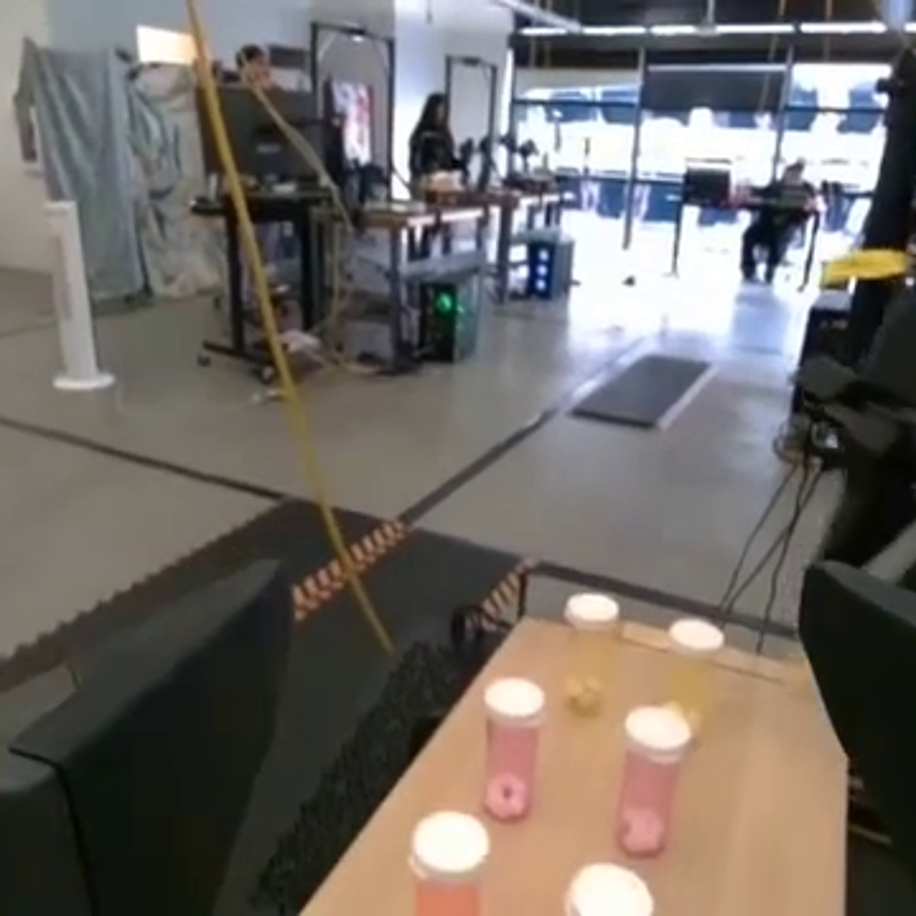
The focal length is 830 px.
What distance is the round white cap at [517, 700] from the robot's fingertips?
A: 258 millimeters
B: 539 millimeters
A
